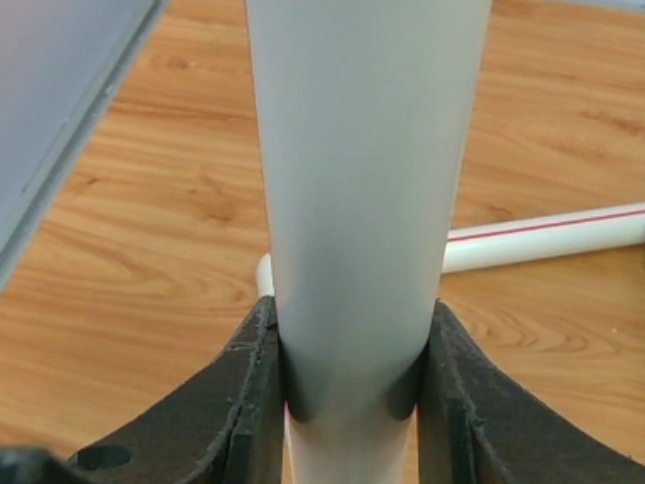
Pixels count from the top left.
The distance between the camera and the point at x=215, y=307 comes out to 0.43 metres.
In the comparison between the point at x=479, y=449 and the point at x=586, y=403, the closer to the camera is the point at x=479, y=449.
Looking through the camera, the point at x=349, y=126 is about 0.08 metres away.
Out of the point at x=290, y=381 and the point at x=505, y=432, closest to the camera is the point at x=505, y=432.
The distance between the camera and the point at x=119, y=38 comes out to 0.61 metres.
